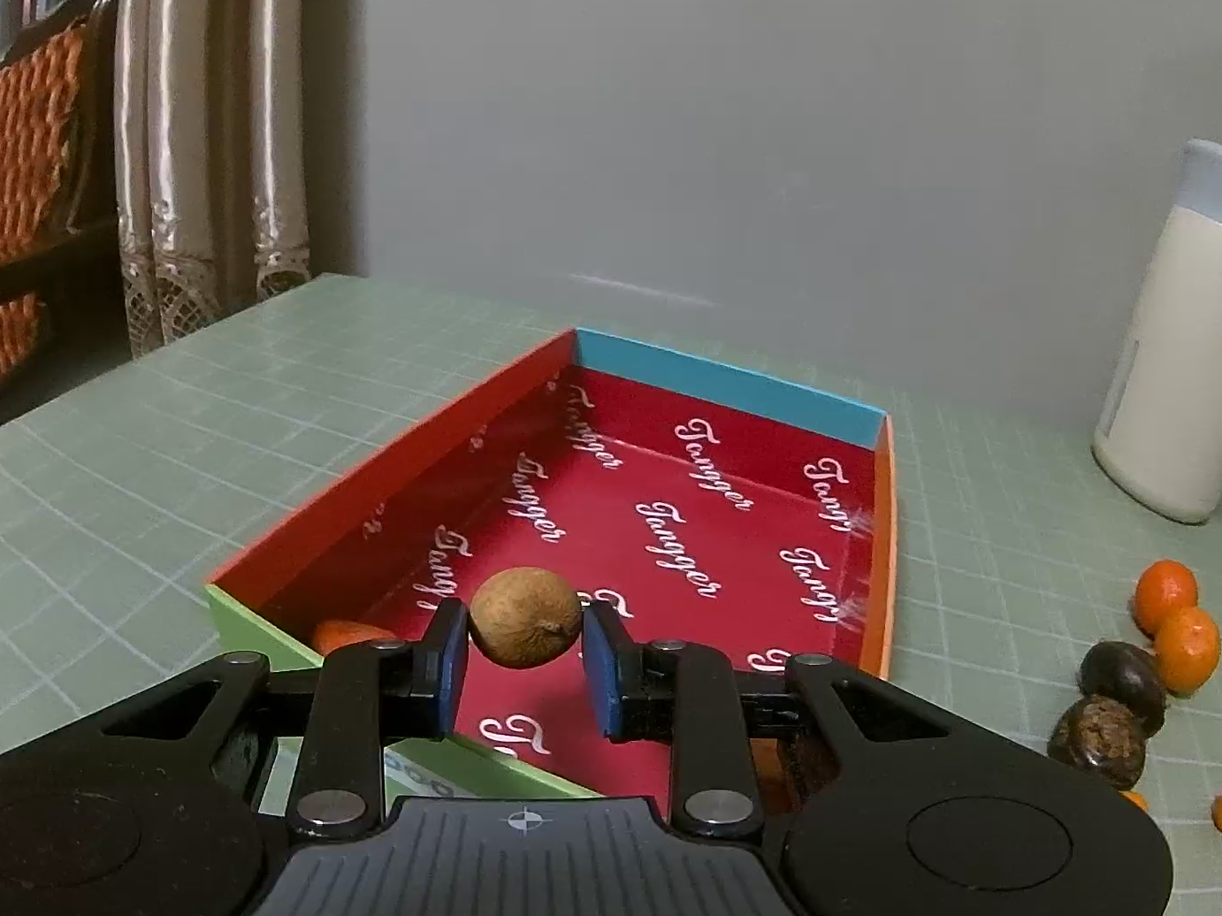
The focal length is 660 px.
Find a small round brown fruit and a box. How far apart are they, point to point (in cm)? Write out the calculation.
Small round brown fruit: pixel (523, 622), depth ≈ 14.5 cm
Box: pixel (725, 502), depth ≈ 31.8 cm
Offset across the image ≈ 10.0 cm
Depth offset = 31.8 - 14.5 = 17.3 cm
Total distance = √(offset across the image² + depth offset²) = √(10.0² + 17.3²) = 20.0 cm
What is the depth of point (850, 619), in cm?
21.8
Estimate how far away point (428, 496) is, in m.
0.26
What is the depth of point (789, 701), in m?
0.09
